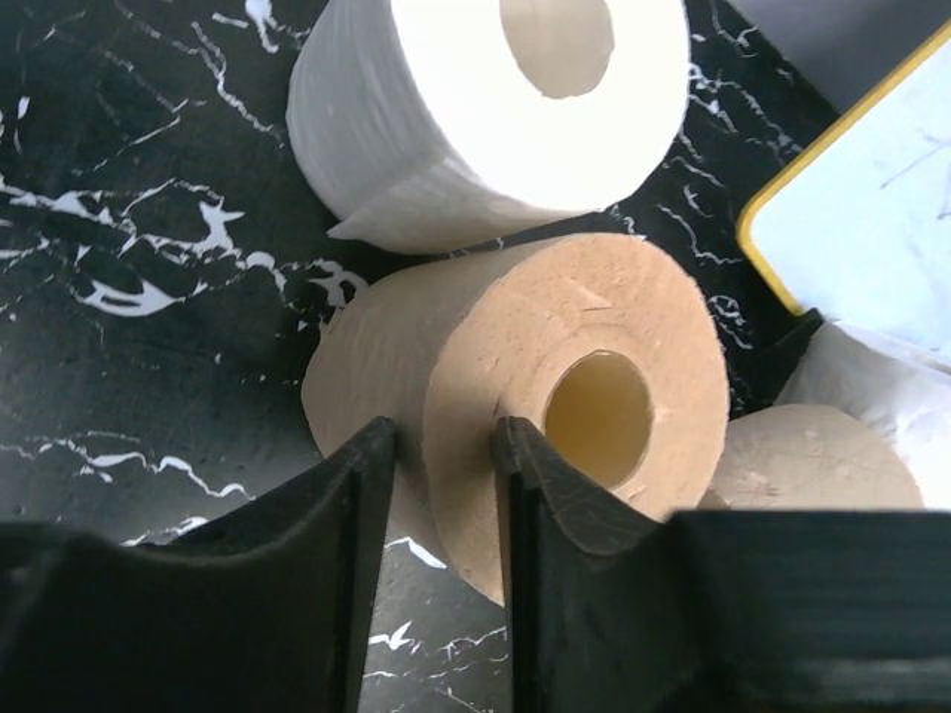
Q: Does the tan roll seen at column 583, row 334 fail to be nearer the camera than the white paper roll seen at column 886, row 382?
[1] no [2] yes
A: 1
Q: Which is horizontally closer to the image's left edge, the tan roll seen at column 583, row 334 or the white paper roll seen at column 886, row 382?
[1] the tan roll [2] the white paper roll
A: 1
Q: Which side of the gripper, from the camera's view, would an incorrect description put the white paper roll seen at column 886, row 382 on, right or left?
[1] left [2] right
A: 1
